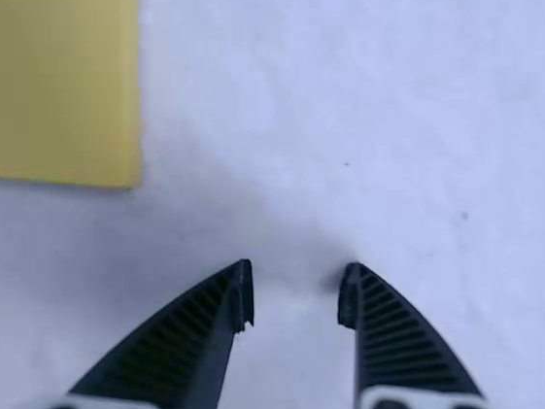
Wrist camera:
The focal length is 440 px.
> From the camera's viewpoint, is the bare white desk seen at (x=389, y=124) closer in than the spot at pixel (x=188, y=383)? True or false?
False.
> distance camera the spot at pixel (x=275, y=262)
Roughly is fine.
Estimated at 14 cm.
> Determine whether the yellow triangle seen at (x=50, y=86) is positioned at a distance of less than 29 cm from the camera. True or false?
True.
